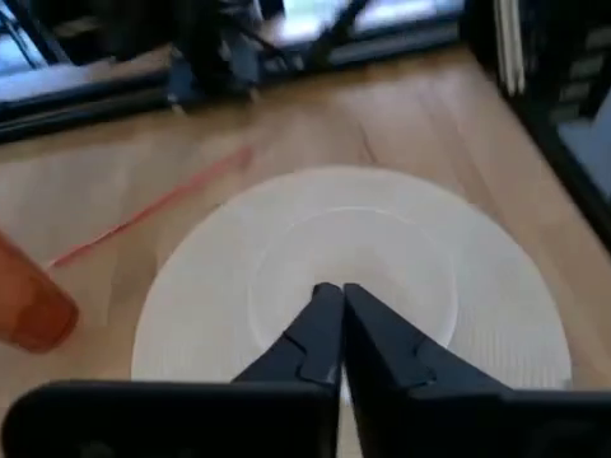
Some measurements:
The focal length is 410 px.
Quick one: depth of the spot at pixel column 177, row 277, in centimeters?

42.4 centimeters

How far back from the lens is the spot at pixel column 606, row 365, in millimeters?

323 millimeters

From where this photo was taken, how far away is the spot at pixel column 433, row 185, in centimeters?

46.1 centimeters

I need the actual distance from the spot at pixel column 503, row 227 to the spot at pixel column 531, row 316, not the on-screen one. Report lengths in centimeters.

11.1 centimeters

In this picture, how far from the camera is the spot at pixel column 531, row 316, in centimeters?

35.5 centimeters

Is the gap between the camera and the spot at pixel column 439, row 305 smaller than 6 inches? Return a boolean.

false

